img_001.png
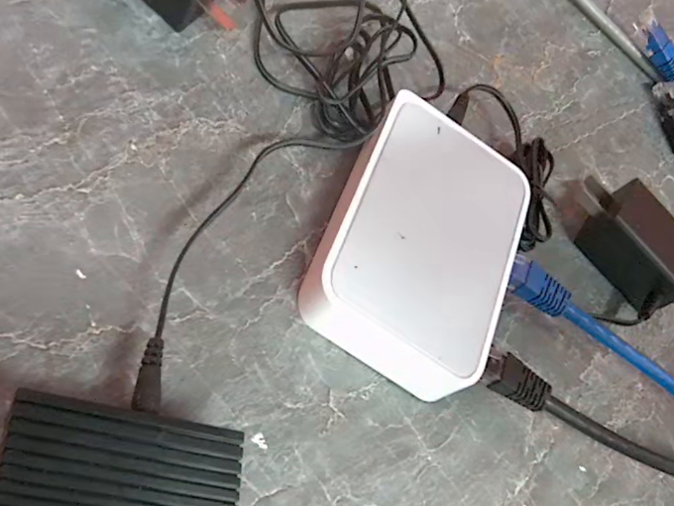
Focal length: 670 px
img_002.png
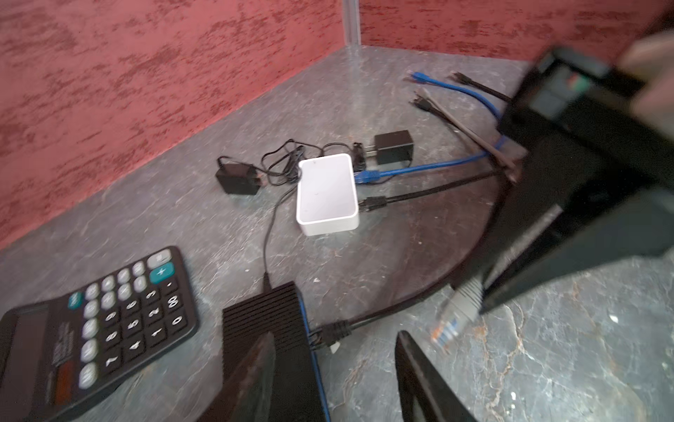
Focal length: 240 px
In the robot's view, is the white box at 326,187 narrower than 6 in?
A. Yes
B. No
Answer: A
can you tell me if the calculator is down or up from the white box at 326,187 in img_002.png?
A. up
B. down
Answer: B
